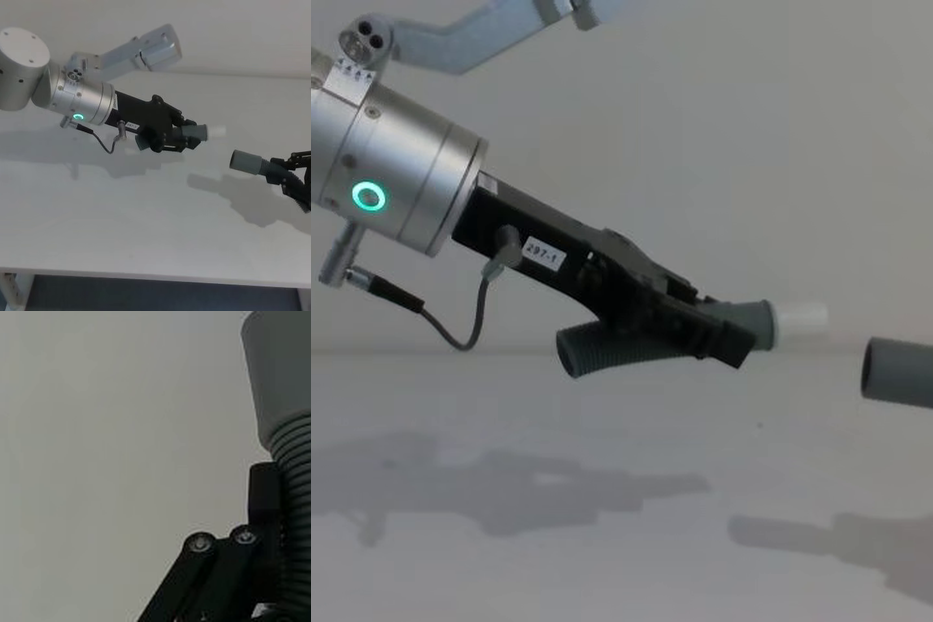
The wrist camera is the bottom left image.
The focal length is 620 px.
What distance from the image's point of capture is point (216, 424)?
0.311m

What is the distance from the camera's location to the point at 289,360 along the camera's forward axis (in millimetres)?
169

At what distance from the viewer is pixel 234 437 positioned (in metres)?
0.307

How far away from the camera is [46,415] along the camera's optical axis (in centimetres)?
32.1

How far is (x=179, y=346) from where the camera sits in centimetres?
33.7

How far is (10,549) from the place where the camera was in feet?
0.945

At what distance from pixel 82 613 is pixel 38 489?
63 millimetres

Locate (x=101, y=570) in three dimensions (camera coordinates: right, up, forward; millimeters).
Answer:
(-21, -44, 279)

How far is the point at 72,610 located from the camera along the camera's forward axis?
0.272 meters

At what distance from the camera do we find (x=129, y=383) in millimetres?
327

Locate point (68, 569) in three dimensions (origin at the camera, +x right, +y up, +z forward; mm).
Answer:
(-35, -43, 281)

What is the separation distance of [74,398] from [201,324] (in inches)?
3.22

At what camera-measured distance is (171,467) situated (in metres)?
0.301

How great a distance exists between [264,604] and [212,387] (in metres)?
0.185

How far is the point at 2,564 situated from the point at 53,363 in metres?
0.108

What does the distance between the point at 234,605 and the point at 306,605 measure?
0.022 metres

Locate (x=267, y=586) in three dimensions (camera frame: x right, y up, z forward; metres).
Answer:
(0.027, -0.029, 0.151)

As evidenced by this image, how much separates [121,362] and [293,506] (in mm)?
192
